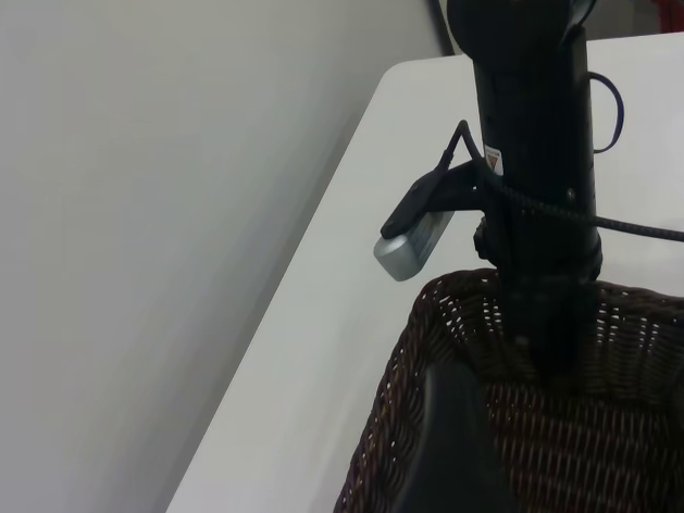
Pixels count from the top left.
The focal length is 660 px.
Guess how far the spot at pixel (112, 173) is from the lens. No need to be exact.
66 cm
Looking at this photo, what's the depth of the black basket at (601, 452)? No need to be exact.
51 cm
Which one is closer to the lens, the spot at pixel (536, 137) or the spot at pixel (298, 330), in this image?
the spot at pixel (536, 137)
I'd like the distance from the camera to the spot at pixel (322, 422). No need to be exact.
68 cm
